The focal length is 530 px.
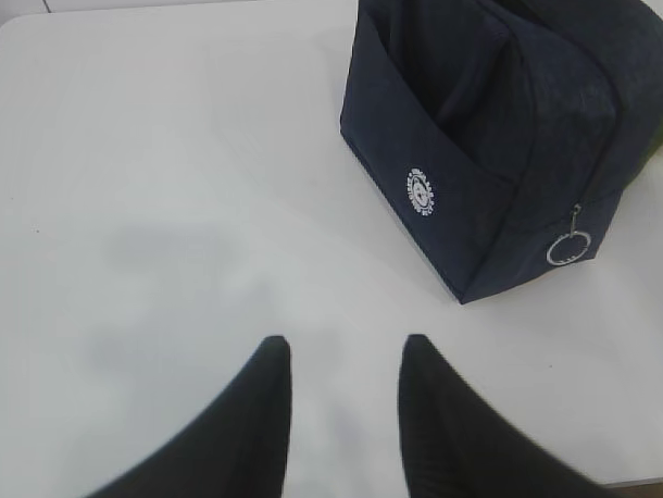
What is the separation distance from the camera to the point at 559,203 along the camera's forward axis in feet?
1.056

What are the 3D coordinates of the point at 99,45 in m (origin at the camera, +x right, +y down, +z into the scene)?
(-0.265, -0.233, 0.610)

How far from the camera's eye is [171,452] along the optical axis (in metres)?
0.075

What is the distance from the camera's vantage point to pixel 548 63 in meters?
0.275

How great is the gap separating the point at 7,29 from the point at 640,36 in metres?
0.664

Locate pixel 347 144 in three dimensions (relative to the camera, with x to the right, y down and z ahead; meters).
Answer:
(0.015, -0.100, 0.508)

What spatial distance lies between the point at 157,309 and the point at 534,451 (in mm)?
371

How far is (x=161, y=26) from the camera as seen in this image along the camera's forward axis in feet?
2.069

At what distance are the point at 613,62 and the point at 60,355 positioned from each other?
15.76 inches

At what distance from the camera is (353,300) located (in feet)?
1.352

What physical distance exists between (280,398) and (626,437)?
33.3 centimetres

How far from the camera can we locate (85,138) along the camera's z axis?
0.520 m

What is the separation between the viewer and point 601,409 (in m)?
0.362

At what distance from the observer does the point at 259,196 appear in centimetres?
47.5

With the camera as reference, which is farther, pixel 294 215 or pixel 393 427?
pixel 294 215

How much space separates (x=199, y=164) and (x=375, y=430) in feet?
0.943

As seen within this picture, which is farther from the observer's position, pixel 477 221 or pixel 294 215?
pixel 294 215

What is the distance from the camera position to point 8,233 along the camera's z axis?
45.5cm

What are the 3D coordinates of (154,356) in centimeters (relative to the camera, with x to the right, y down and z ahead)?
(-12.6, 7.6, 38.8)

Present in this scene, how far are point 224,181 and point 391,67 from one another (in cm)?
19.1
